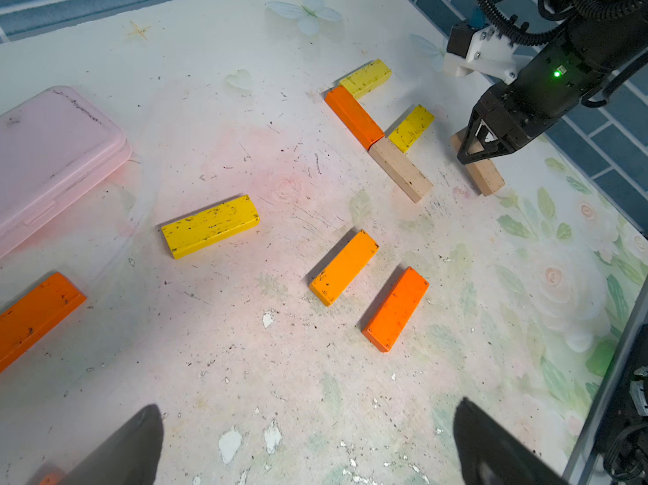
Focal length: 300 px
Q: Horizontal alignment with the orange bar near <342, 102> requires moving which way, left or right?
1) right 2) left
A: 1
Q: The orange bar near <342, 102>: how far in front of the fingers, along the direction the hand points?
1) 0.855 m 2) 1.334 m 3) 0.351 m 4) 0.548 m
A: 3
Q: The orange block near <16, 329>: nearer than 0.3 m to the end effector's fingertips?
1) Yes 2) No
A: 1
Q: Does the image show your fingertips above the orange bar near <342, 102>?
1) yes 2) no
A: 2
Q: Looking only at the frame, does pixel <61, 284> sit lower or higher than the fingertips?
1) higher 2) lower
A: 1
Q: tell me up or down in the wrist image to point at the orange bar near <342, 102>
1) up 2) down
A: 1
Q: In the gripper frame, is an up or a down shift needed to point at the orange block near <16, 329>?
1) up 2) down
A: 2
